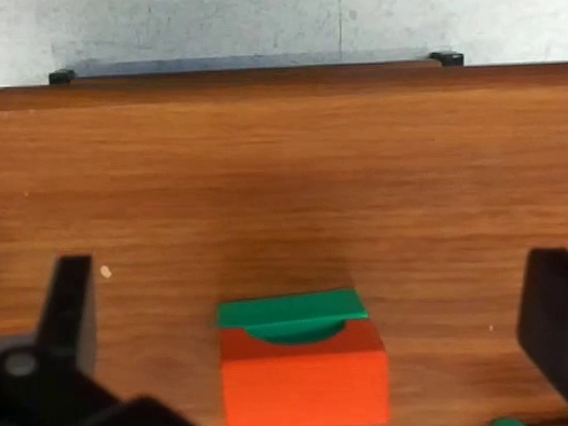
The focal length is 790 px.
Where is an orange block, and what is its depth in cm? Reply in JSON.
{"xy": [314, 384], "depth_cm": 29.7}
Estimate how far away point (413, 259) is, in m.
0.344
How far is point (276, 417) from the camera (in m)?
0.302
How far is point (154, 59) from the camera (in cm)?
112.4
